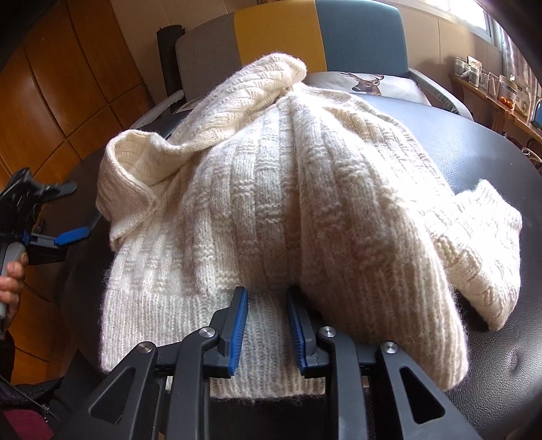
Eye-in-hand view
**Question:** For the log: distance between the point at (344,366) and the point at (385,354)? In centimetres, please.
**Answer:** About 1.9 centimetres.

**Question:** Distance, the point at (203,365) to the point at (165,357)? In centimetres, please.
**Answer:** About 1.9 centimetres.

**Question:** What is the true 3D distance from the point at (228,270) to the point at (387,363)? In centimetres, please.
**Answer:** About 10.0 centimetres.

**Question:** Tell me the distance from the viewpoint to the point at (404,86). In centimetres, please.
**Answer:** About 60.6 centimetres.

**Question:** Compute the depth of the point at (203,365) in camera coordinates. In centimetres, please.
**Answer:** About 6.7 centimetres.

